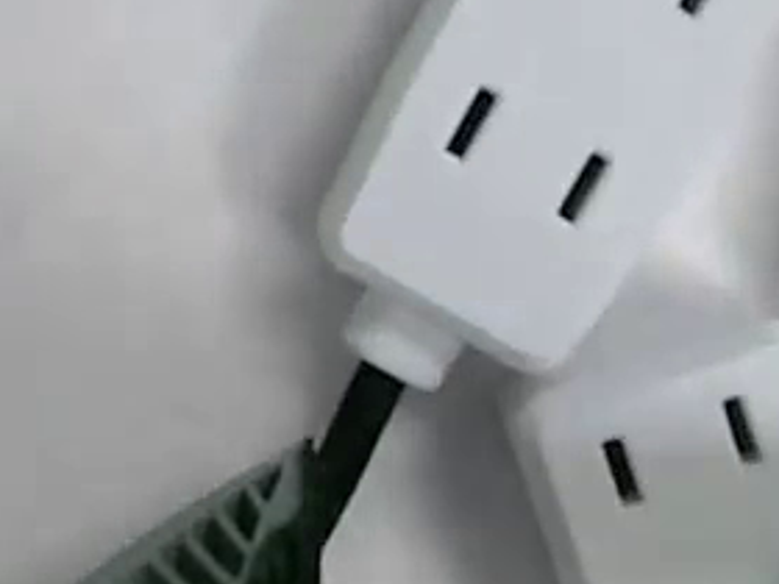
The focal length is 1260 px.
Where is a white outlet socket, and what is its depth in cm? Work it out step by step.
Position in the image: (574, 82)
Opposite edges: (407, 41), (684, 191)
Span in the image = √((684 - 407)² + (191 - 41)²) = 315 px
Real span ≈ 2.9 cm
Depth = focal length · real span / span in the image = 1260 · 2.9 / 315 = 11.6 cm
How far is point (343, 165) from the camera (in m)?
0.117
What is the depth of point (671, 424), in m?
0.119
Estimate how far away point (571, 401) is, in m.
0.118
